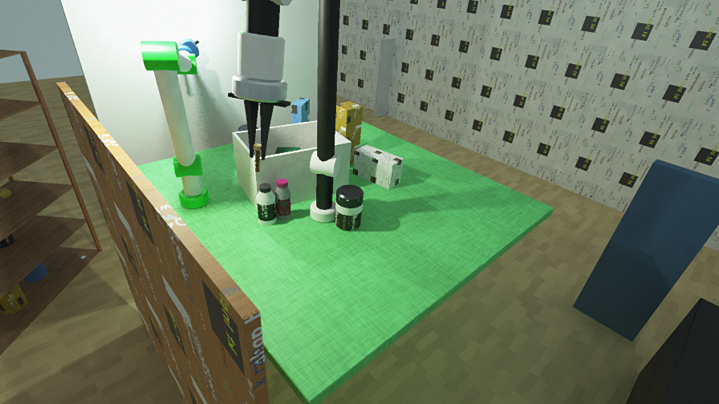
<question>How distant is the box at (377, 166) from the spot at pixel (5, 320)?
A) 2.8 ft
B) 5.4 ft
C) 0.8 ft
D) 1.5 ft</question>
<answer>B)</answer>
<question>how much further is the spot at pixel (274, 151) than the bottle at (266, 205) from the cam
A) 0.8 ft
B) 1.2 ft
C) 2.0 ft</question>
<answer>A)</answer>
<question>Please tell me whether the box at (377, 166) or the can at (348, 207) is farther from the camera.
A) the can
B) the box</question>
<answer>B)</answer>
<question>As seen in the photo, which lies farther from the camera: the spot at pixel (185, 40) or the spot at pixel (355, 211)?
A) the spot at pixel (355, 211)
B) the spot at pixel (185, 40)</question>
<answer>B)</answer>
<question>Determine whether the spot at pixel (5, 320) is positioned farther from the camera than the spot at pixel (501, 195).
A) Yes
B) No</question>
<answer>A)</answer>
<question>How far apart, point to point, are the can at (348, 207) and the spot at pixel (619, 323)?
A) 0.8 ft
B) 1.5 ft
C) 4.9 ft
D) 2.7 ft</question>
<answer>C)</answer>
<question>Which has the larger depth value, the spot at pixel (284, 187) or the spot at pixel (619, 323)?
A) the spot at pixel (619, 323)
B) the spot at pixel (284, 187)</question>
<answer>A)</answer>
